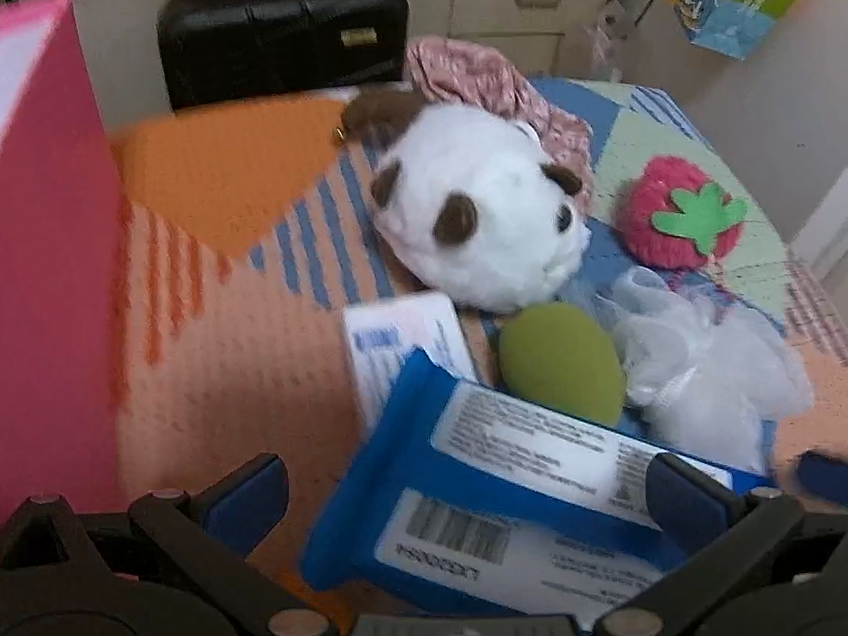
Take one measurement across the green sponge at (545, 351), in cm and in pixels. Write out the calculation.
Actual span ≈ 4.7 cm
Endpoints: (497, 335), (626, 378)
Span in pixels = sqrt((626 - 497)^2 + (378 - 335)^2) = 136 px
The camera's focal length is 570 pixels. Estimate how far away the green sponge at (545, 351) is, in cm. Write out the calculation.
Depth = focal length * actual span / span in pixels = 570 * 4.7 / 136 = 19.7 cm
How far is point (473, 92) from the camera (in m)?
0.25
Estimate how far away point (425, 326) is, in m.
0.20
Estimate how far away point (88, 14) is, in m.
0.68
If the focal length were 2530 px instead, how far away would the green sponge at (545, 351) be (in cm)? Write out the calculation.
Depth = focal length * actual span / span in pixels = 2530 * 4.7 / 136 = 87.4 cm
